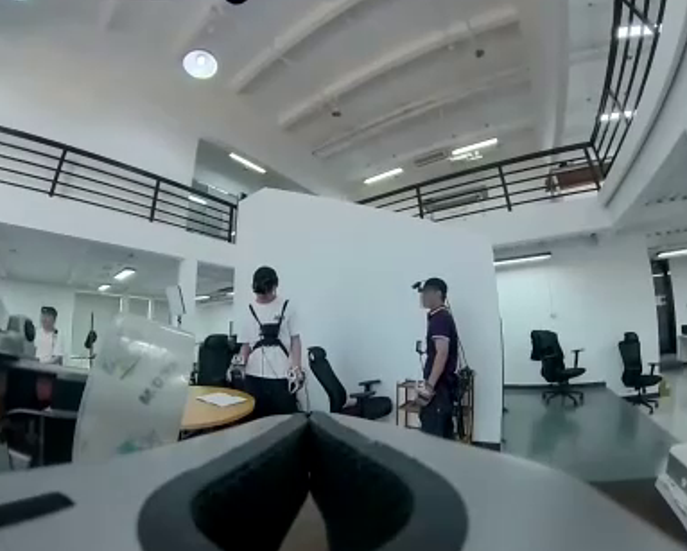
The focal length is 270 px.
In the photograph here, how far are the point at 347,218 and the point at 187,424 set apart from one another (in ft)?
9.618

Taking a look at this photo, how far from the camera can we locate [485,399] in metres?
2.354

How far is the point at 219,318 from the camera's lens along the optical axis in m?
6.449

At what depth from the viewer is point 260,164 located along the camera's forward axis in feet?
18.788

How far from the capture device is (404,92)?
5404mm

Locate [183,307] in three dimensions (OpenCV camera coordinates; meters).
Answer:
(-2.205, 0.442, 3.347)

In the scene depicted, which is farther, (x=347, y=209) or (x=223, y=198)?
(x=223, y=198)

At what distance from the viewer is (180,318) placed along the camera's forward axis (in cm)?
334.3

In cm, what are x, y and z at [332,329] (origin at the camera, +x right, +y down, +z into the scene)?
(-12.6, 66.1, 328.4)

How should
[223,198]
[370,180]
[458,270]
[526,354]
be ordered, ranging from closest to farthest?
[458,270]
[526,354]
[223,198]
[370,180]

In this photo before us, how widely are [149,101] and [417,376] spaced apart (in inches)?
241.96

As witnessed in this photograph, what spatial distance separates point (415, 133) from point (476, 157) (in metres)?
1.692

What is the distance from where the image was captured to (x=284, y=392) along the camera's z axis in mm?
1853

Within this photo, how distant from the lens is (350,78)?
5.010 metres

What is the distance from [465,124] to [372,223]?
16.632ft

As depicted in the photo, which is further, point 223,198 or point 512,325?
point 223,198

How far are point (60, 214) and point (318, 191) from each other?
5683 mm

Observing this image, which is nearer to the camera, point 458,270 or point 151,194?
point 458,270

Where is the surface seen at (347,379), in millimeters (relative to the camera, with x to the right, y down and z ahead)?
(58, 1212, 3043)

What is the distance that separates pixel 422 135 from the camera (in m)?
6.640

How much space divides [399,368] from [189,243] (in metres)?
3.727

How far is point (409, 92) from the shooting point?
539.4cm

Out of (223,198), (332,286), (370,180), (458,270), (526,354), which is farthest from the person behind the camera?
(370,180)
